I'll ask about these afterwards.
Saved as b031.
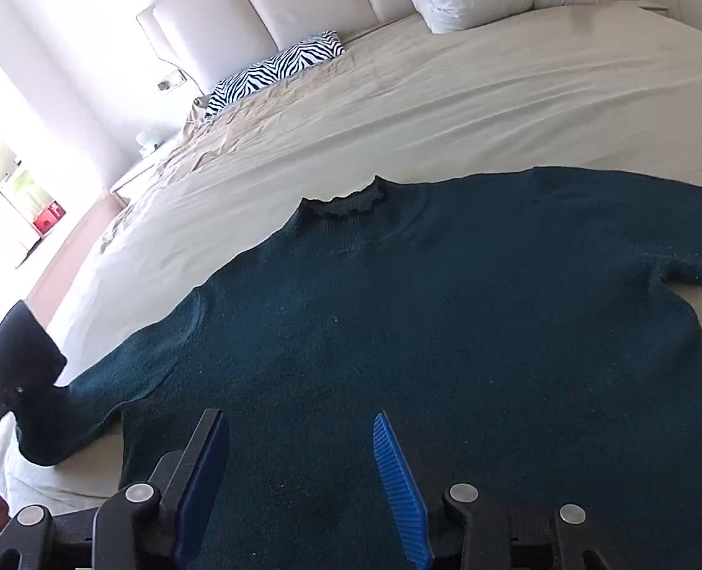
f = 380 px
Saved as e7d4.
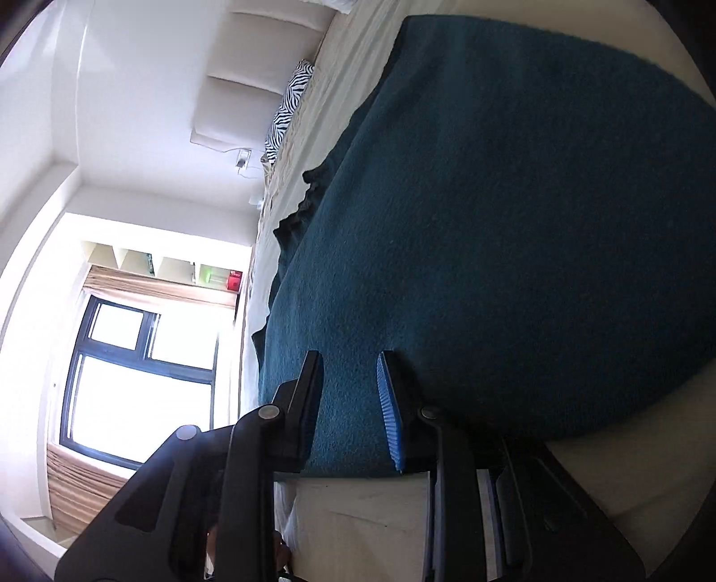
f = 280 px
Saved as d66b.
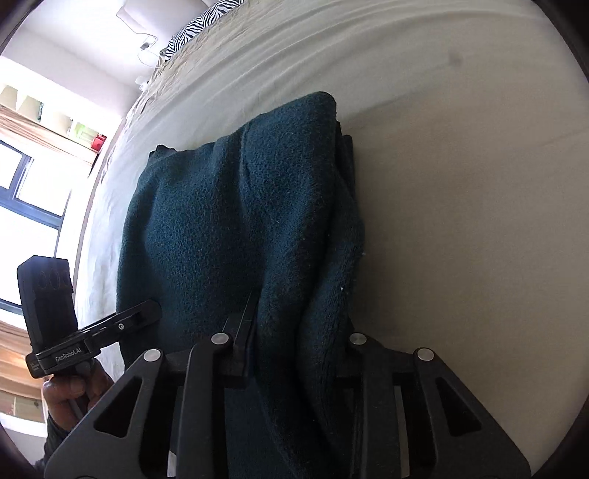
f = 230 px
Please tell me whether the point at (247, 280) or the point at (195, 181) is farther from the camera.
I think the point at (195, 181).
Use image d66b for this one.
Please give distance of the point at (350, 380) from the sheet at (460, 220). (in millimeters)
Close to 104 mm.
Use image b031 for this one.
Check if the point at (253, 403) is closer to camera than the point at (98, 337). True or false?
True.
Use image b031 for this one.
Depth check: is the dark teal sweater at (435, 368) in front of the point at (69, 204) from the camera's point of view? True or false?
True.
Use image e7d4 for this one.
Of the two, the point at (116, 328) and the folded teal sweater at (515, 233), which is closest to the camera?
I'd say the folded teal sweater at (515, 233).
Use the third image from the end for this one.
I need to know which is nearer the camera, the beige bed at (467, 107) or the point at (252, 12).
the beige bed at (467, 107)
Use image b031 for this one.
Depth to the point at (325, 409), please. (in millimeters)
The point at (325, 409) sits about 249 mm away.
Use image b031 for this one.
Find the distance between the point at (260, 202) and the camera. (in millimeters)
The camera is 535 mm from the point at (260, 202).
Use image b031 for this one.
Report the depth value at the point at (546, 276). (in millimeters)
That's 245 mm.
